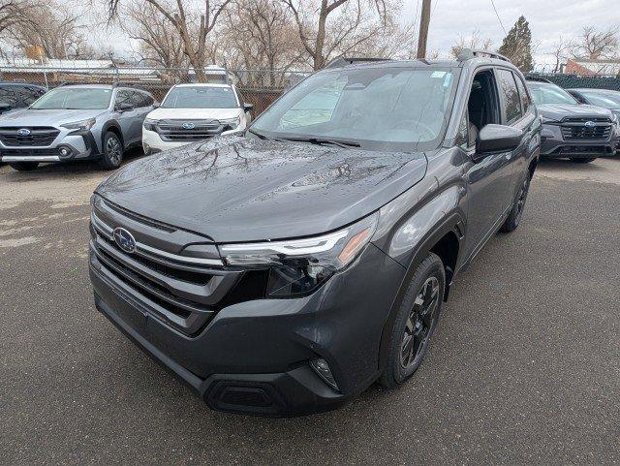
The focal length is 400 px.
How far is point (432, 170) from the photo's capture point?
2.08m

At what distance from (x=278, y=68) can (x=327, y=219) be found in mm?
26394

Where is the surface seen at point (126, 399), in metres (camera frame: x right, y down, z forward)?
(-1.01, 0.91, 2.21)

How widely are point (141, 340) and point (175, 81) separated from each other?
19093 millimetres

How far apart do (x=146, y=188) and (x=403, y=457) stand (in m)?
1.77

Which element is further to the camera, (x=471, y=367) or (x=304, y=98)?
(x=304, y=98)

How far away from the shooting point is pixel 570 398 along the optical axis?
7.40 feet

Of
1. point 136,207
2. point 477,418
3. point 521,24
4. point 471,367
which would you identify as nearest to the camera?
point 136,207

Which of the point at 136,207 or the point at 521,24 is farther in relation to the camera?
the point at 521,24

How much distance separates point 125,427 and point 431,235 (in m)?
1.81

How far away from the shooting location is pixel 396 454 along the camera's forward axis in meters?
1.91

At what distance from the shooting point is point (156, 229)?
167 cm

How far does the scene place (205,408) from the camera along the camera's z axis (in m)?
2.17

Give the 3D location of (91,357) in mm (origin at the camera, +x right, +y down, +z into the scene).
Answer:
(-1373, 786, 2539)

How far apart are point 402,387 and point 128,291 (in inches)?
61.9

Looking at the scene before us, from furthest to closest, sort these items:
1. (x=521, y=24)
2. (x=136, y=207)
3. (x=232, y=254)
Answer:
1. (x=521, y=24)
2. (x=136, y=207)
3. (x=232, y=254)

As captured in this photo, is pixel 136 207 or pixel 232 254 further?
pixel 136 207

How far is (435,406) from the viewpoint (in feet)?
7.21

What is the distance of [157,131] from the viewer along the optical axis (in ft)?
24.6

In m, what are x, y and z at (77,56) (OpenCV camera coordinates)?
(-24.63, -18.71, 42.88)

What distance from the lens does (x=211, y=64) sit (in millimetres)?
31484

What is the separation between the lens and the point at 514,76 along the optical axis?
4039mm

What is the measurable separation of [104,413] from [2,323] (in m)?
1.40
